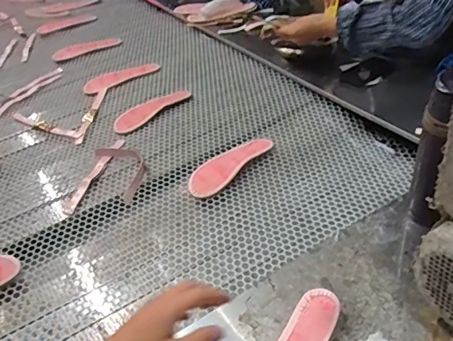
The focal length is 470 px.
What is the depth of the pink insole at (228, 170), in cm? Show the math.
Edges: (192, 196), (265, 138)
Actual span ≈ 20.3 cm
Span in the image = √((265 − 192)² + (196 − 138)²) = 93 px
Distance = focal length × actual span / span in the image = 470 × 20.3 / 93 = 102.6 cm
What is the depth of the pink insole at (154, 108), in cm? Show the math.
Edges: (115, 132), (185, 90)
Actual span ≈ 21.4 cm
Span in the image = √((185 − 115)² + (132 − 90)²) = 82 px
Distance = focal length × actual span / span in the image = 470 × 21.4 / 82 = 122.7 cm
